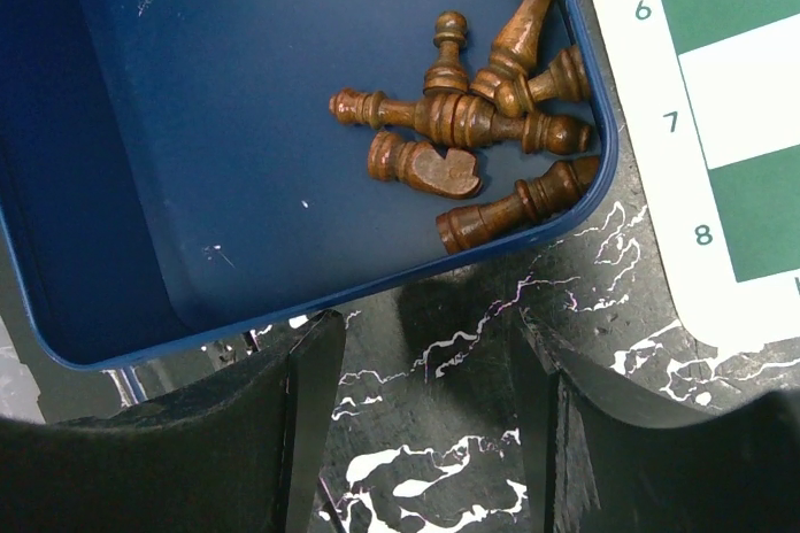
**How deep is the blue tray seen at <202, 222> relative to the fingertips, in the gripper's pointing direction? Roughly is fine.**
Roughly 6 cm.

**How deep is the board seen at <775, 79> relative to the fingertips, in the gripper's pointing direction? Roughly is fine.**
Roughly 6 cm.

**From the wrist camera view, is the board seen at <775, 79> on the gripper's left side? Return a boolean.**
false

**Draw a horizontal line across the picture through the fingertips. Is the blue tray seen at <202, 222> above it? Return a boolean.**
True.

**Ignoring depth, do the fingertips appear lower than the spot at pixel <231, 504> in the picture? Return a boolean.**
False.

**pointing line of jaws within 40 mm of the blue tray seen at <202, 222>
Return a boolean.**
false

